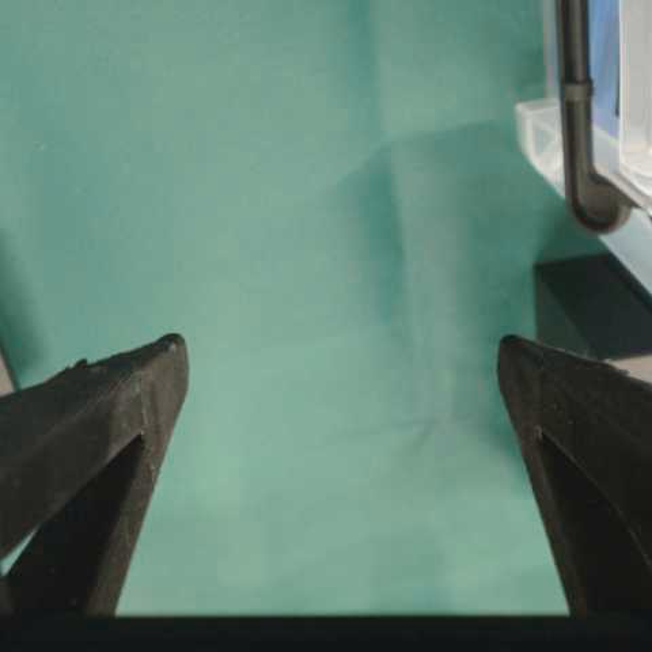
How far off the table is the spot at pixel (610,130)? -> Its height is 3.5in.
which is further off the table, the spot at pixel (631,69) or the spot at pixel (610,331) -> The spot at pixel (631,69) is higher.
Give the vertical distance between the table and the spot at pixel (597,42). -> It's 3.4in up.
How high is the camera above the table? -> It's 13.9in up.
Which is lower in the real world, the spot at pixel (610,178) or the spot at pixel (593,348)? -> The spot at pixel (593,348) is lower.
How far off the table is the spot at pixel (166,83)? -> It's 0.0in up.
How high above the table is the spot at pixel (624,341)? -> It's 2.9in up.
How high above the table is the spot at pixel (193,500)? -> Its height is 0.0in.
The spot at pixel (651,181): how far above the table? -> It's 6.2in up.
